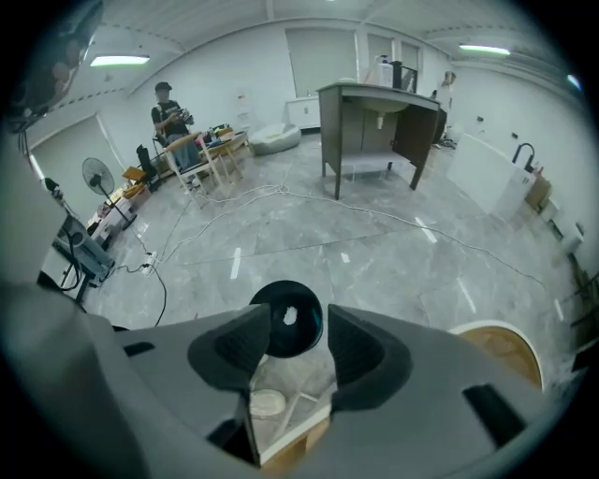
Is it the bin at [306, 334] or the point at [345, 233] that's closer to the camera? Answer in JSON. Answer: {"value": "bin at [306, 334]"}
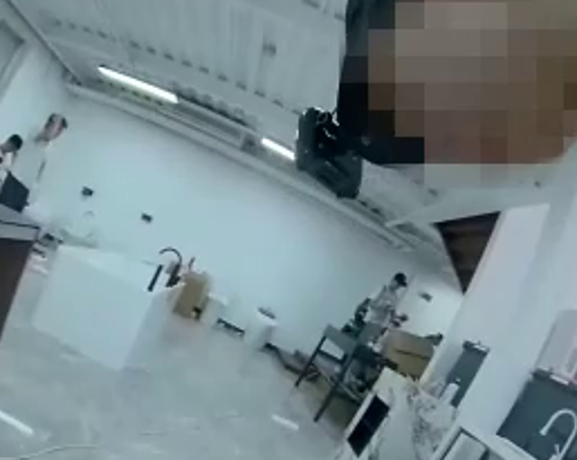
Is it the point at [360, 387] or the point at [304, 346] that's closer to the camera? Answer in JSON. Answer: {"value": "point at [360, 387]"}
